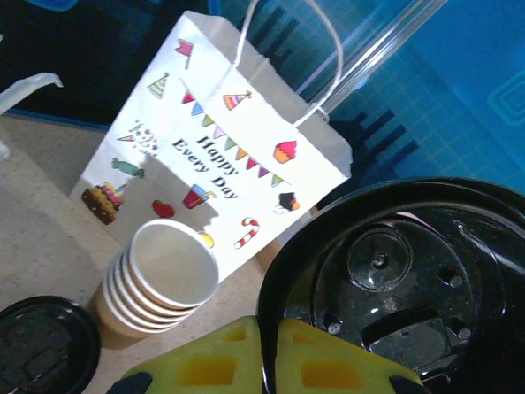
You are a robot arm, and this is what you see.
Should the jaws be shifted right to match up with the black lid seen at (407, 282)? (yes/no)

yes

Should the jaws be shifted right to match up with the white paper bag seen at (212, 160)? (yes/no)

no

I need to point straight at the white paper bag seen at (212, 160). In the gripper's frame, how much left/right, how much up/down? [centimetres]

left 6.0 centimeters; down 4.2 centimeters

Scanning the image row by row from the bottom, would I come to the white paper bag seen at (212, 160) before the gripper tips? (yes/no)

no

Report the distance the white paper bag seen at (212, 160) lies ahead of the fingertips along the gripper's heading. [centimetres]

27.4 centimeters

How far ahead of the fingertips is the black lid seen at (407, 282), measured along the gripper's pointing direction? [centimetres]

1.1 centimeters

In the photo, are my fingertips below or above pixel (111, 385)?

above

